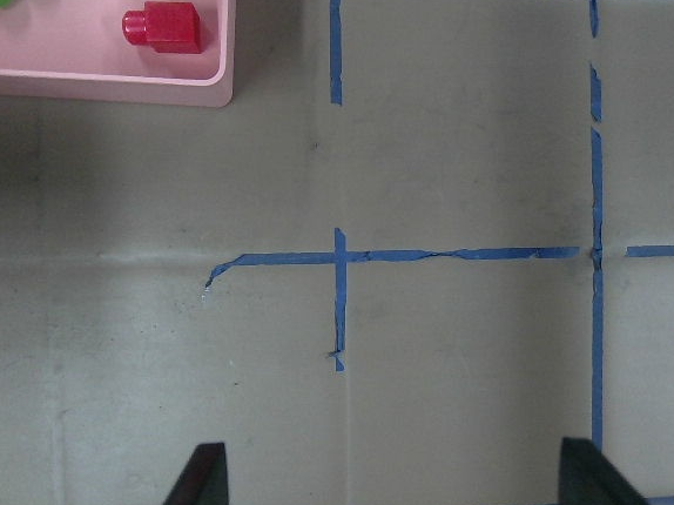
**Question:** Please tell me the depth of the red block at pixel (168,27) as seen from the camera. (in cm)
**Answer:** Somewhere near 44.1cm.

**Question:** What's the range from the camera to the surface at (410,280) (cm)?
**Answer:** Approximately 49.0cm.

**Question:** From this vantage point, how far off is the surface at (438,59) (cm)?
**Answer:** 48.6cm, roughly.

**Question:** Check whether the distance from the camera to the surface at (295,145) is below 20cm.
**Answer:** No.

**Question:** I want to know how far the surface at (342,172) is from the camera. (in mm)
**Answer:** Somewhere near 484mm.

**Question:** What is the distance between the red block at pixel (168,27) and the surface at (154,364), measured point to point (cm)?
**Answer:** ~28.1cm

